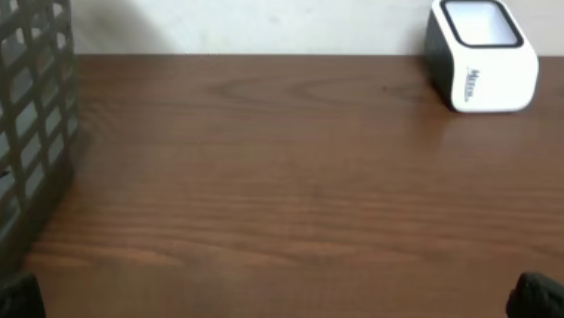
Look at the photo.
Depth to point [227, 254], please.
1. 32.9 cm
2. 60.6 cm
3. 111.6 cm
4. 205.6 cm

1

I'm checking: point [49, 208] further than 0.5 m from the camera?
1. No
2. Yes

1

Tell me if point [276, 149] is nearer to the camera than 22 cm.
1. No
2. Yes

1

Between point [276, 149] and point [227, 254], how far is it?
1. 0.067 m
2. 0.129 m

2

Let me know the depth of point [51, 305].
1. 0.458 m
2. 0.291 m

2

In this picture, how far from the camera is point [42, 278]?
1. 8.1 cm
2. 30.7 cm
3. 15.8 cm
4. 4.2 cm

2

